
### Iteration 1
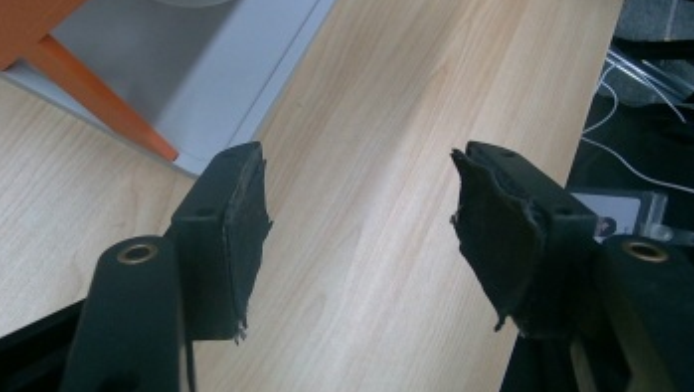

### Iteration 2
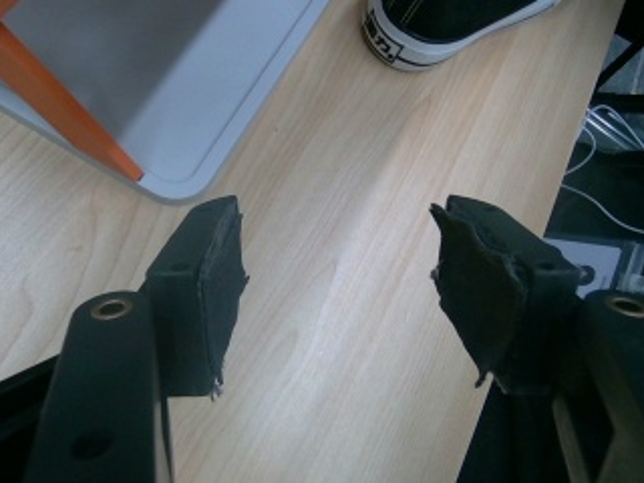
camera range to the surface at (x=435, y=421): 26 centimetres.
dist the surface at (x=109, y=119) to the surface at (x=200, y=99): 5 centimetres.
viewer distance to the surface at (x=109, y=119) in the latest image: 24 centimetres.
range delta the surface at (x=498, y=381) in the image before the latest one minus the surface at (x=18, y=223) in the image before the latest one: 5 centimetres.
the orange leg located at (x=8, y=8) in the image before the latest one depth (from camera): 16 centimetres.
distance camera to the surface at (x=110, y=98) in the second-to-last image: 20 centimetres.
